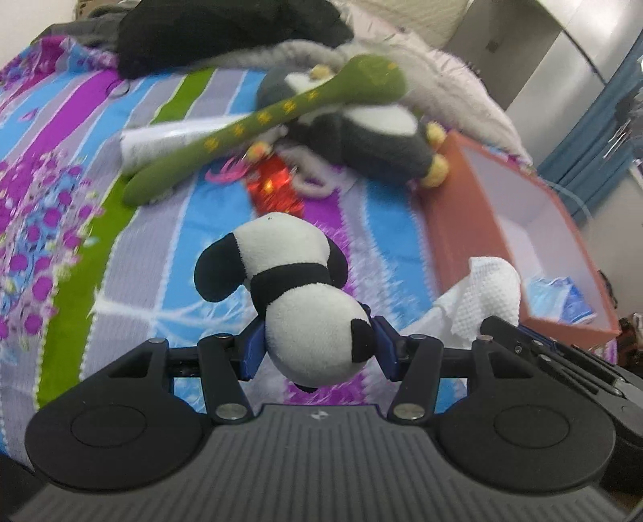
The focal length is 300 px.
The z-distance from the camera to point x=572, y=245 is 42.8 cm.
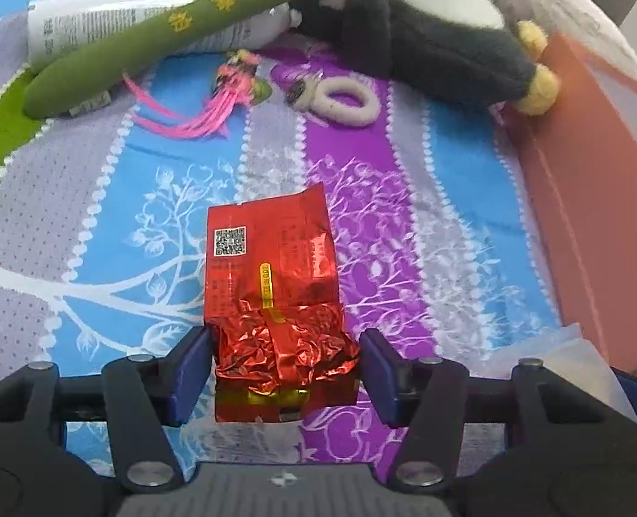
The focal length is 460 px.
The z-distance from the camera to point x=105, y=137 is 25.2 cm.
